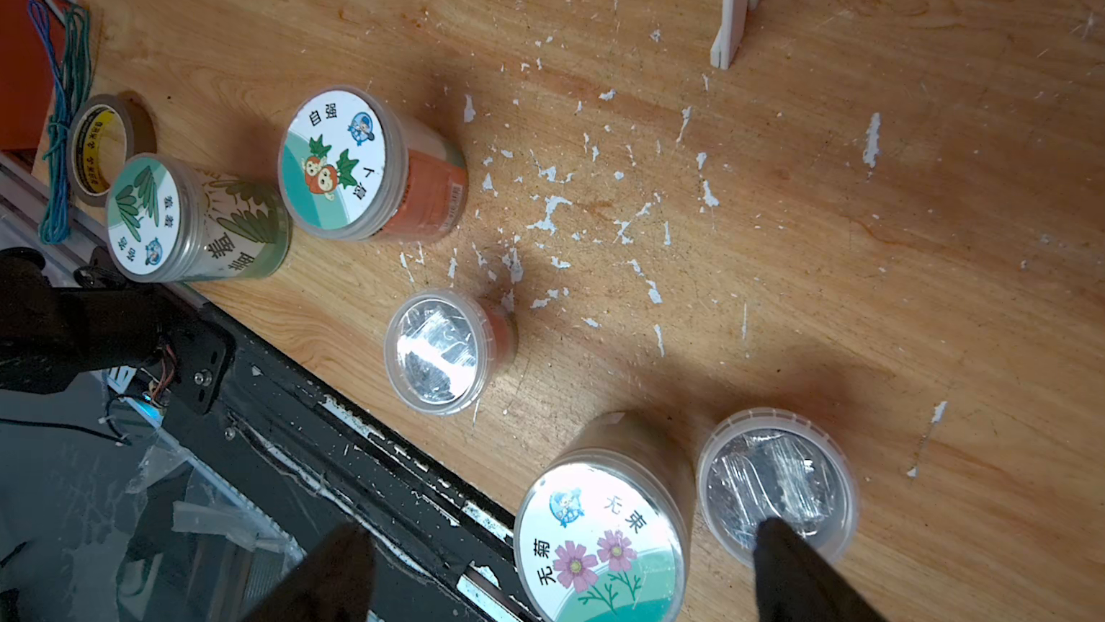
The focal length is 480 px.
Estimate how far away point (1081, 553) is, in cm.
23.7
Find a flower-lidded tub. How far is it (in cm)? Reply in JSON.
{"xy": [604, 518], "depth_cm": 22.6}
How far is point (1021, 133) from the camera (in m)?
0.247
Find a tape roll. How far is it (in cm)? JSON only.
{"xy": [109, 112], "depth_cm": 46.5}
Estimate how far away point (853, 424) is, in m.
0.269
